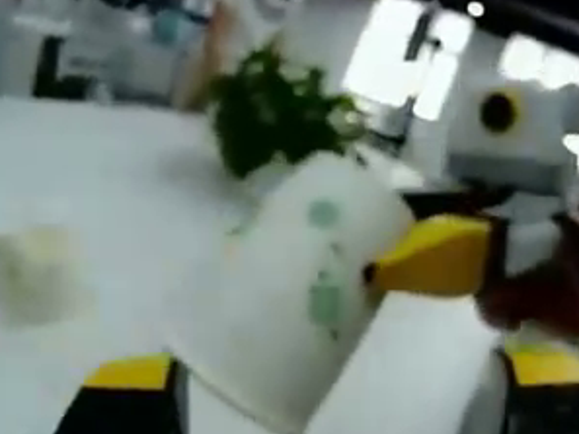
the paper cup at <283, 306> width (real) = 0.049 m
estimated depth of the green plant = 0.759 m
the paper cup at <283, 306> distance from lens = 0.103 m
